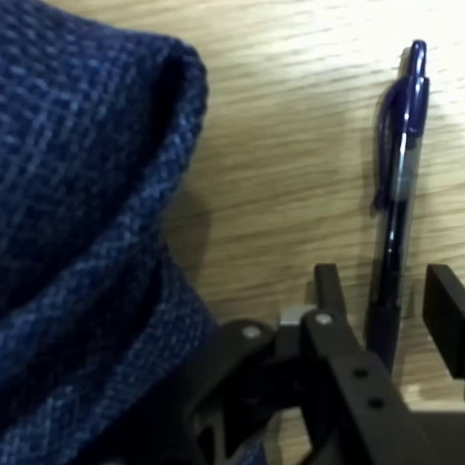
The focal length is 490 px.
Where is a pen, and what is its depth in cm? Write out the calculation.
Position in the image: (399, 122)
Endpoints: (374, 202), (412, 206)
Apparent size = sqrt((412 - 374)^2 + (206 - 202)^2) = 38 px
Real size: about 1.3 cm
Distance = focal length * real size / apparent size = 490 * 1.3 / 38 = 16.8 cm
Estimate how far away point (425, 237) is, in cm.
17.6
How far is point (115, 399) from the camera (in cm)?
12.5
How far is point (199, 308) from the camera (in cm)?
14.8
